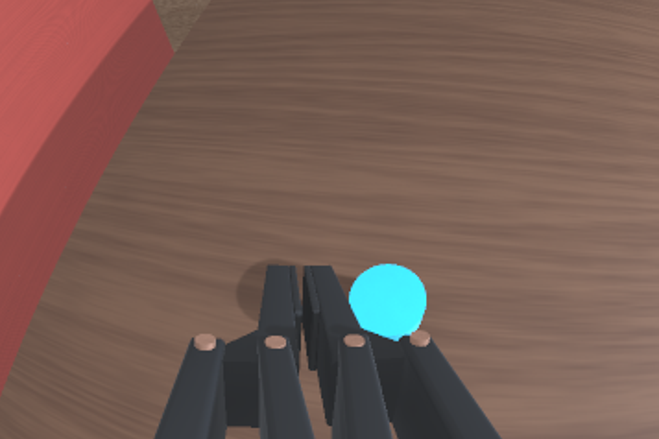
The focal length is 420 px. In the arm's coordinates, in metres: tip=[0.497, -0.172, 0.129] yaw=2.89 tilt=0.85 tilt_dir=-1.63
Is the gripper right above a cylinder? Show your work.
Cylinder: at (388, 301)
Where the gripper would land if lowered straight down: (329, 366)
Error right in the picture ≈ 0.037 m
Error up in the picture ≈ 0.027 m
Picture right, in the arm's axes = (cos(yaw), sin(yaw)) = (cos(2.89), sin(2.89)) = (-0.969, 0.249)
Picture up, in the arm's axes = (-sin(yaw), cos(yaw)) = (-0.249, -0.969)
Move = error right * picture right + error up * picture up = 0.037 * (-0.969, 0.249) + 0.027 * (-0.249, -0.969) = (-0.043, -0.017) m
Target = tip + move = (0.497, -0.172) + (-0.043, -0.017) = (0.454, -0.189) m
Length of the move = sqrt((-0.043)^2 + (-0.017)^2) = 0.046 m
Lined up (within 0.02 m)? 0.046 >= 0.02, so no
